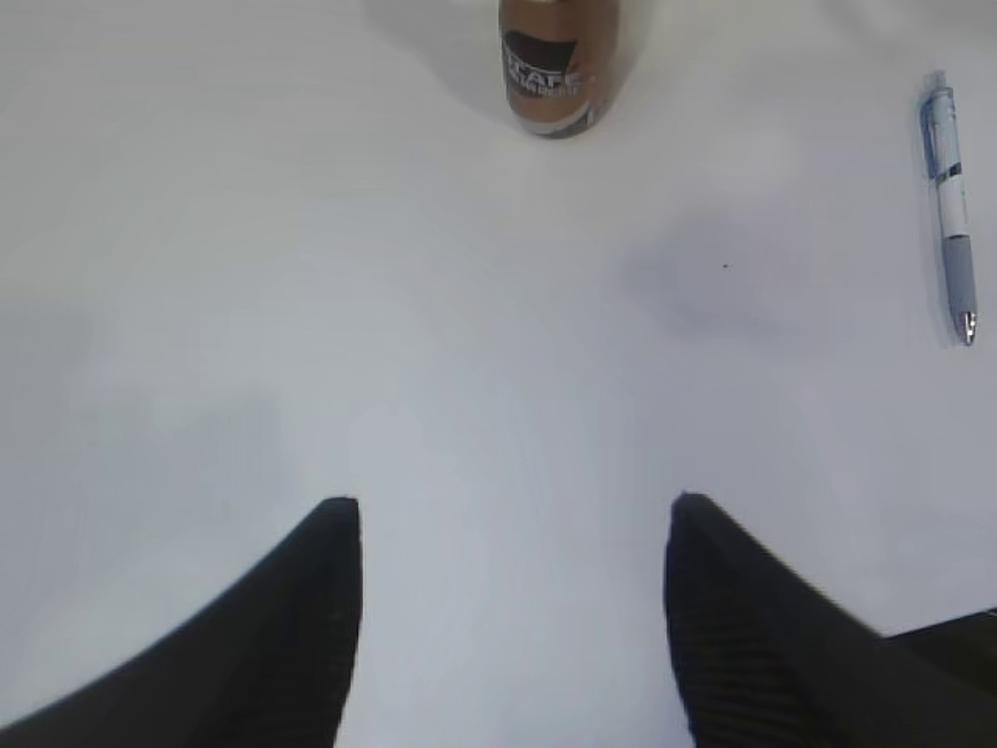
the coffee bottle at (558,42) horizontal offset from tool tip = right by 0.022 meters
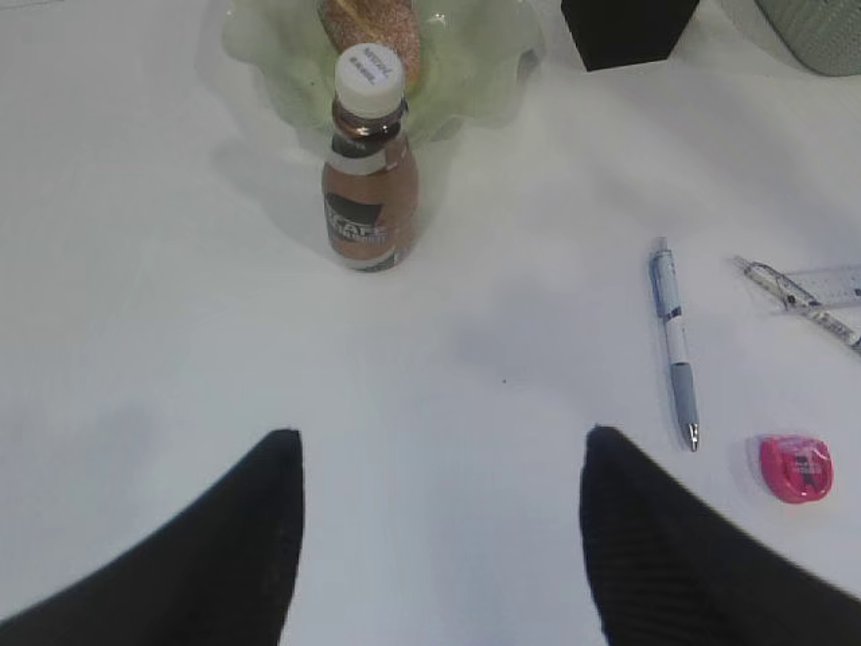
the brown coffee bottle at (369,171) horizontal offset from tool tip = left by 0.037 meters
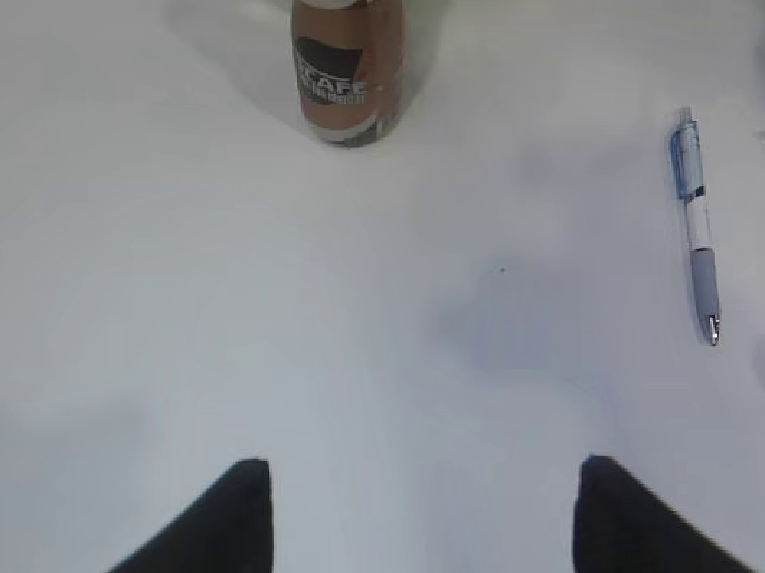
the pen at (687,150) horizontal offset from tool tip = right by 0.159 meters
